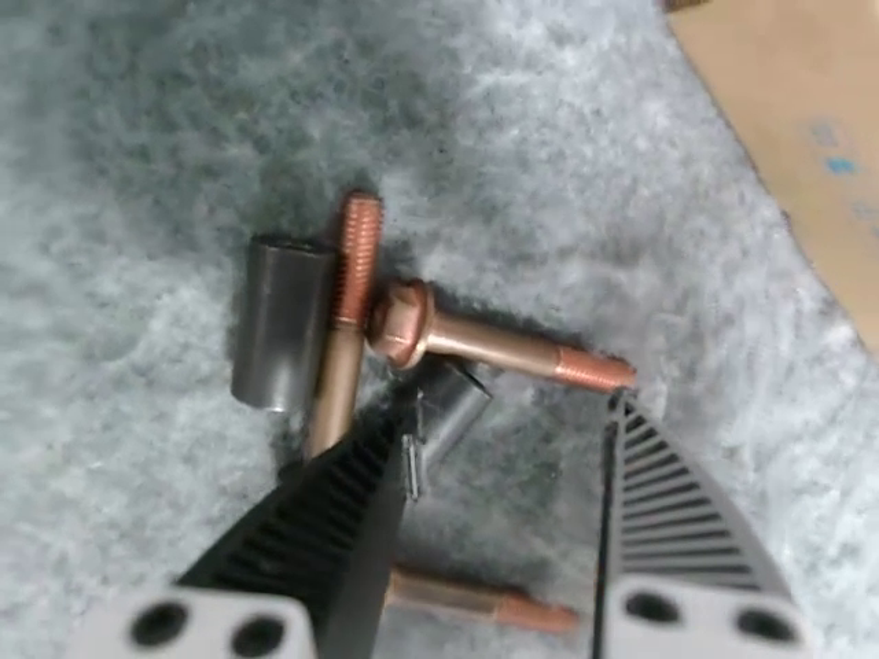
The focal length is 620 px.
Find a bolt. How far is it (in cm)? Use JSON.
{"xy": [500, 352], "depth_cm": 14.8}
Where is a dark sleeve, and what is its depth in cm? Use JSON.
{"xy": [283, 321], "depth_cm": 12.6}
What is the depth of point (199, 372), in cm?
13.5
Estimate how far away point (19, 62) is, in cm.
11.2
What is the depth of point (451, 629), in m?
0.172
